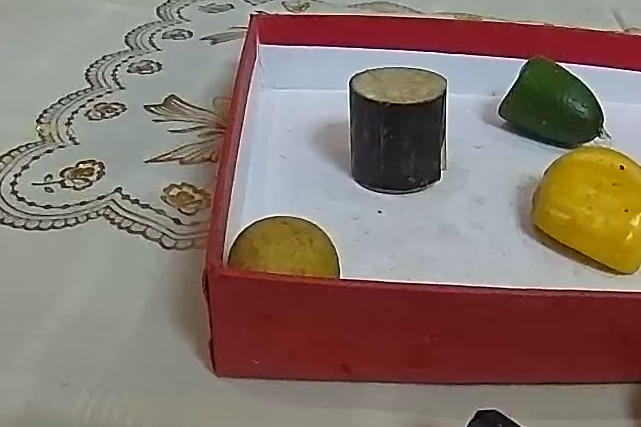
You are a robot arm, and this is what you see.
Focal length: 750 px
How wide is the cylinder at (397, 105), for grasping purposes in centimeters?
3.2
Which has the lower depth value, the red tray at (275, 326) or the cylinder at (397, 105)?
red tray
